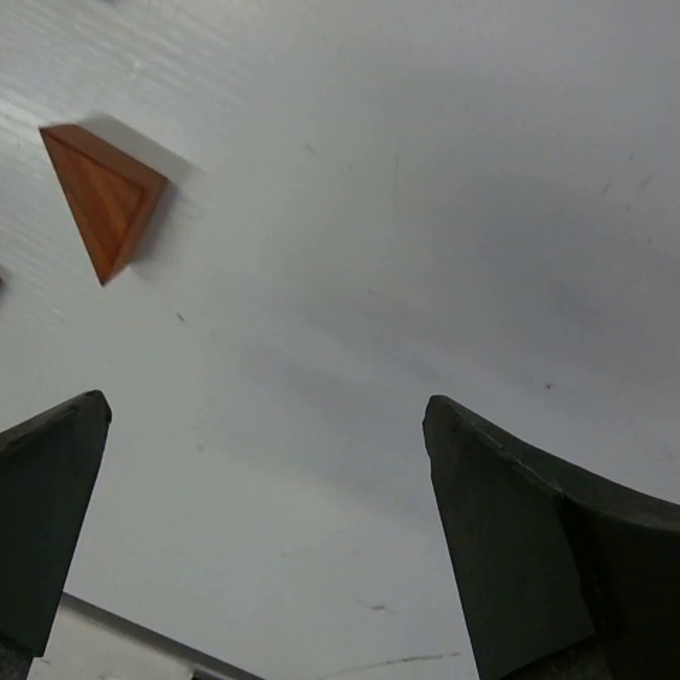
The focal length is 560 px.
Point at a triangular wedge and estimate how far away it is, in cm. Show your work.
Location: (106, 191)
Endpoints: (70, 207), (157, 172)
Span in the image = sqrt((157 - 70)^2 + (207 - 172)^2) = 94 px
True span: about 3.5 cm
Distance from the camera = focal length * true span / span in the image = 560 * 3.5 / 94 = 20.9 cm
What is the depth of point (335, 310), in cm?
23.7
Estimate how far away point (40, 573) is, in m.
0.11
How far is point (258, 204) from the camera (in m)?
0.22
